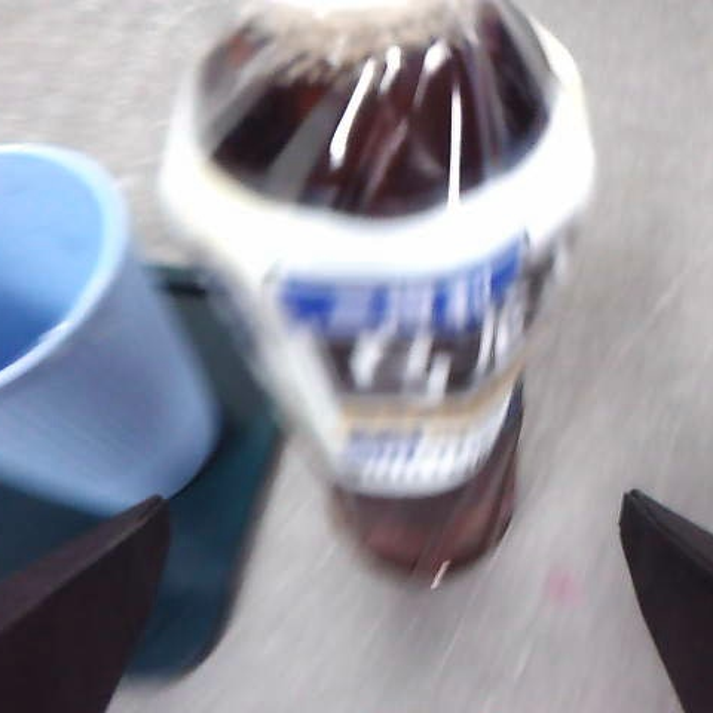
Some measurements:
| Image up/down needed from the gripper axis for the dark bottle at (398, 284) | up |
